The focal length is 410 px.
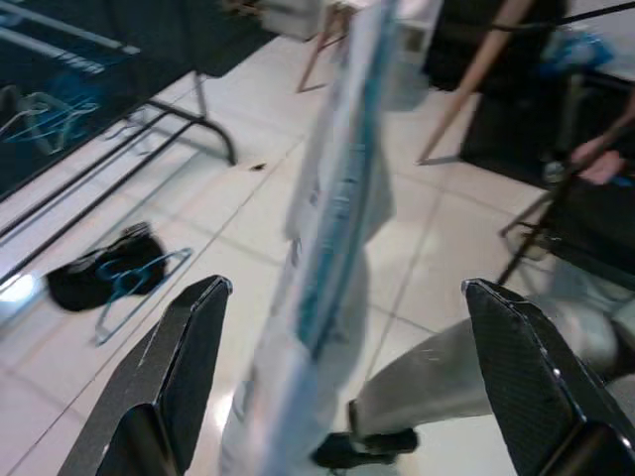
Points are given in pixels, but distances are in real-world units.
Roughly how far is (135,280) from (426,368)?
0.833 m

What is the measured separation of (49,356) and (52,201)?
1.615 feet

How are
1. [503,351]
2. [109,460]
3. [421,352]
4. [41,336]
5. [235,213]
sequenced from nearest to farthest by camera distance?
[109,460], [503,351], [421,352], [41,336], [235,213]

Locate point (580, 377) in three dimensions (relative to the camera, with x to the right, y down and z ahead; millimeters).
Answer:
(47, 25, 71)

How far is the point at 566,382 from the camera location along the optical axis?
0.071m

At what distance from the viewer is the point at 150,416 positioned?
0.066 m

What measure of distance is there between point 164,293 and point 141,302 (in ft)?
0.189

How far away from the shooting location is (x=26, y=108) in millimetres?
1347

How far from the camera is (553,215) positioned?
2.747ft

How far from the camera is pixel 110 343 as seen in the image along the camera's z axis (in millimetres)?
910

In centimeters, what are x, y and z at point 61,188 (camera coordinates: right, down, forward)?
(-73.3, -13.1, 111.6)

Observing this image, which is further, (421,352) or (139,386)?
(421,352)

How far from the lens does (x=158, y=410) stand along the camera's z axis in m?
0.066

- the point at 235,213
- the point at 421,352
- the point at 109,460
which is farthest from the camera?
the point at 235,213

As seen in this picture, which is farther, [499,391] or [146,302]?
[146,302]

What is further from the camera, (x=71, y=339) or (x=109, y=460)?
(x=71, y=339)

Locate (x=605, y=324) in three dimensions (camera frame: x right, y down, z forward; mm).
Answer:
(249, 78, 344)

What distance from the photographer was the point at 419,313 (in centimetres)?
102.9

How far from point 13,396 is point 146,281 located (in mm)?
352

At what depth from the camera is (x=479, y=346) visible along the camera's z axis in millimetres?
106

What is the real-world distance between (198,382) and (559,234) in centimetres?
91.3

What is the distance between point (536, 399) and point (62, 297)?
110.8 centimetres

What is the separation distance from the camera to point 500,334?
0.299ft
